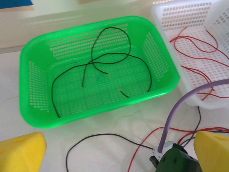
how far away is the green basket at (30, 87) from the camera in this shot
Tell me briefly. Estimated at 35.5 centimetres.
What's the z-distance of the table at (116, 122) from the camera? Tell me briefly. Depth: 39.4 centimetres.
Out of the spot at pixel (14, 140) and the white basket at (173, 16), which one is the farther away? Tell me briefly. I think the white basket at (173, 16).
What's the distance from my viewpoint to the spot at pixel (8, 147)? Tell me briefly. Close to 7.3 centimetres.
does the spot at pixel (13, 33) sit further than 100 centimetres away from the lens No.
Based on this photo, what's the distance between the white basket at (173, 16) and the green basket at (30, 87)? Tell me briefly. Looks like 47.9 centimetres.
